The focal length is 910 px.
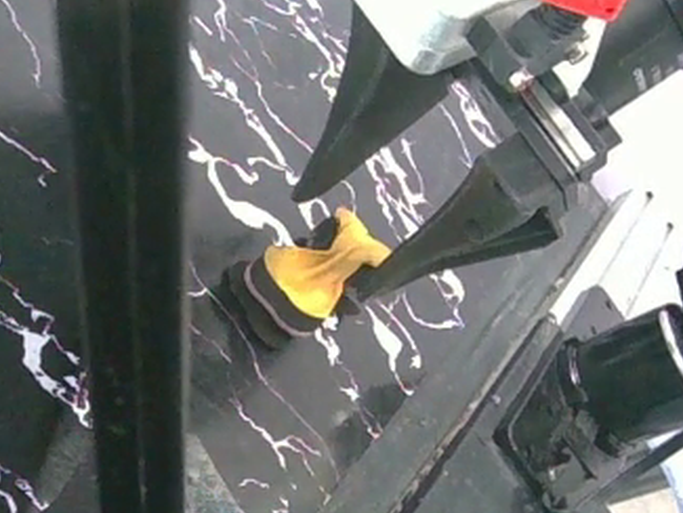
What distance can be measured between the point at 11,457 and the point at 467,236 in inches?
6.48

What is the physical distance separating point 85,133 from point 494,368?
45.0 centimetres

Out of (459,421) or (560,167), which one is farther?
(459,421)

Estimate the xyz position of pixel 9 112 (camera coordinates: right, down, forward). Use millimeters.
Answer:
(-117, -52, 312)

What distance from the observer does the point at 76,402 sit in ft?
0.903

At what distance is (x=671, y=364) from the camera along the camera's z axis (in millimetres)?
472

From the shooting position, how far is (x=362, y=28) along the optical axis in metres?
0.316

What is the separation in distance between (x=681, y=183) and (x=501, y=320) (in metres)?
0.325

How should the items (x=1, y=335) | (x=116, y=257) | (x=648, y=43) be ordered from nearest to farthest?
(x=116, y=257), (x=1, y=335), (x=648, y=43)

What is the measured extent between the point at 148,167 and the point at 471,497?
0.387m

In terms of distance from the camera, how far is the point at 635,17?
0.959ft

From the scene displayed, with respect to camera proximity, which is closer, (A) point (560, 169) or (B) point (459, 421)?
(A) point (560, 169)

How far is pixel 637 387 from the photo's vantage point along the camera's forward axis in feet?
1.582

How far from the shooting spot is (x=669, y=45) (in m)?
0.298

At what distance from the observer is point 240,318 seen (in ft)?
1.159

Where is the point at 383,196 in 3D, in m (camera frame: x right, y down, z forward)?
(0.019, -0.029, 0.478)

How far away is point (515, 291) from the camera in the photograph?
54.2cm

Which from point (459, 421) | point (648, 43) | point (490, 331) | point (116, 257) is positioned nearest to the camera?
point (116, 257)

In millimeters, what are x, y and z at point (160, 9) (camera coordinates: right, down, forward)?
(-9, -13, 47)

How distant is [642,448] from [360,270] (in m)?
0.216

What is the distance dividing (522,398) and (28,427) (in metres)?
0.289

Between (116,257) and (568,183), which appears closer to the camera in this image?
(116,257)

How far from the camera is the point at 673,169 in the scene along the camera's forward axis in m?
0.771
